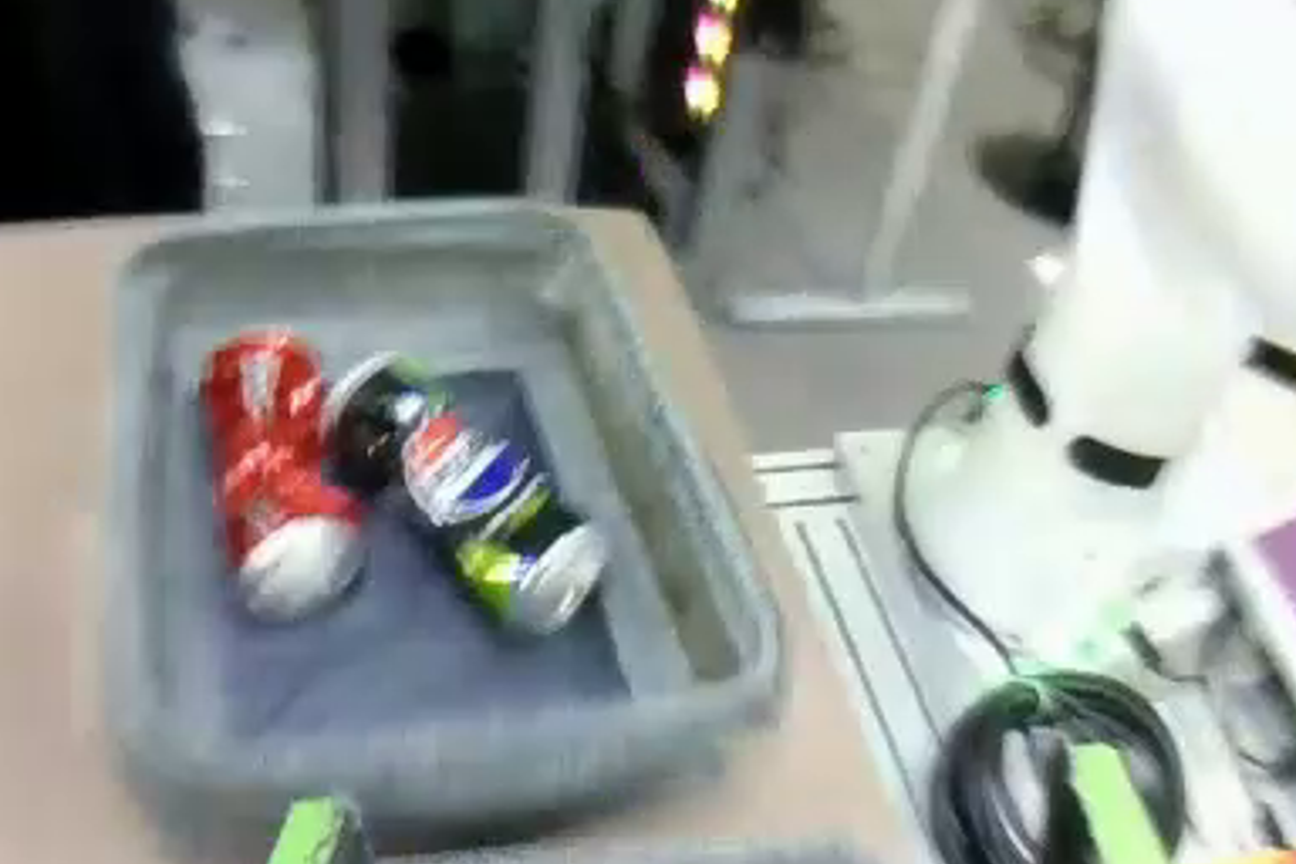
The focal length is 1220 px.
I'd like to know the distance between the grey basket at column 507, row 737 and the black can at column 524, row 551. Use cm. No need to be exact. 12 centimeters
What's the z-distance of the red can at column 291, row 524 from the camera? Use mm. 463 millimeters
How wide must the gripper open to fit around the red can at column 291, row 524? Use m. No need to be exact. 0.05 meters
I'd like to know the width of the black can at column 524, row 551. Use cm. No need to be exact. 5 centimeters
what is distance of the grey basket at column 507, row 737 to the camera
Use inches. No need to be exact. 15 inches
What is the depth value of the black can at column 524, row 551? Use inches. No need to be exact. 19 inches
